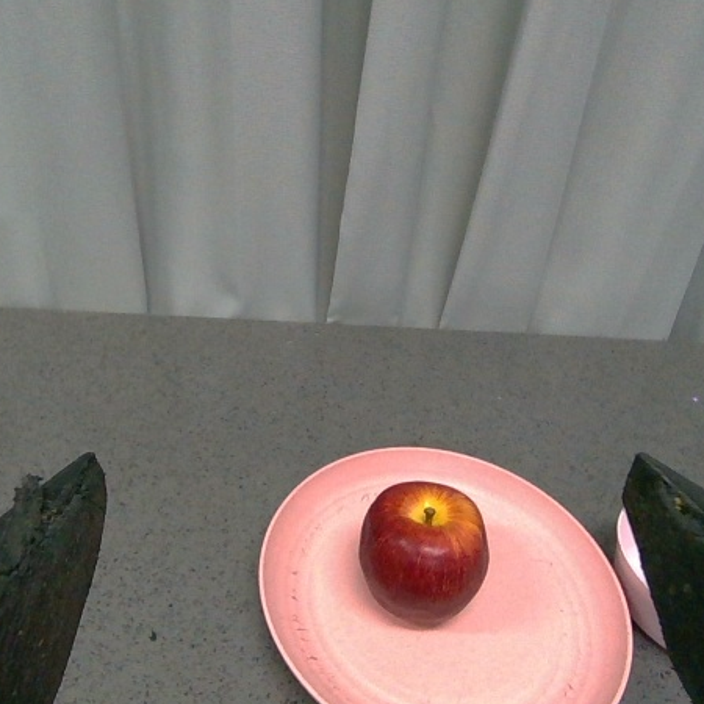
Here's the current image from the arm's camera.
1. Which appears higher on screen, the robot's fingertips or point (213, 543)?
The robot's fingertips are higher in the frame.
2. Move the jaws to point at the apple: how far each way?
Jog 5.8 cm right and 20.0 cm down.
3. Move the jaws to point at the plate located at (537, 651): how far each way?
Jog 13.3 cm right and 27.4 cm down.
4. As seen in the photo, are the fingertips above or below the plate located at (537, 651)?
In the photo, the fingertips are above the plate located at (537, 651).
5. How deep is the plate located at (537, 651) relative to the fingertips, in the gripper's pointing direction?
Roughly 15.8 cm.
